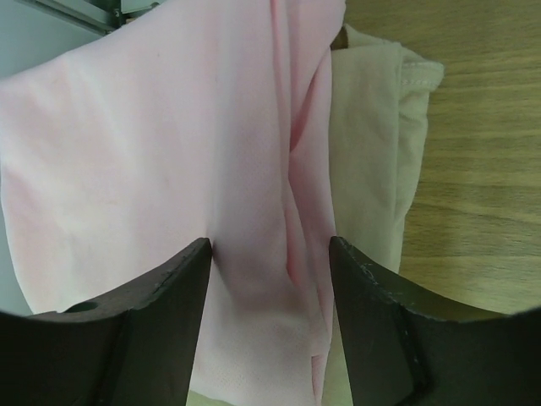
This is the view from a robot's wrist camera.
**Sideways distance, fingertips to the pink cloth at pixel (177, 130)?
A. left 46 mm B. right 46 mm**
A. left 46 mm

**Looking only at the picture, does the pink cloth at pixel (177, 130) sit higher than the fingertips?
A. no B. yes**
B. yes

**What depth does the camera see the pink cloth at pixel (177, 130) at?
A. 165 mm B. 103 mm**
A. 165 mm

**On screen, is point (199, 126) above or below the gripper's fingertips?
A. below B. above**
B. above

